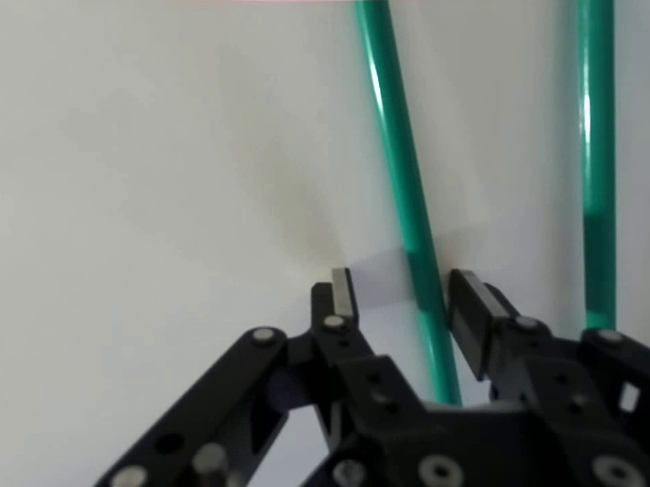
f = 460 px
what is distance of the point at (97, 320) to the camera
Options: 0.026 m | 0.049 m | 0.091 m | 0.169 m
0.169 m
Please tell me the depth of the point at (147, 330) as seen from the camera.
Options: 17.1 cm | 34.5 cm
17.1 cm
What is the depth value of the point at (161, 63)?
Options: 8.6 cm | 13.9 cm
13.9 cm
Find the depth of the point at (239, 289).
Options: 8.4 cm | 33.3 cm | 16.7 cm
16.7 cm
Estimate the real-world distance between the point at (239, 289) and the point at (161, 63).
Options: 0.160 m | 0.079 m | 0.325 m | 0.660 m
0.079 m
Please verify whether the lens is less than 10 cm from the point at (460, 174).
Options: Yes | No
No
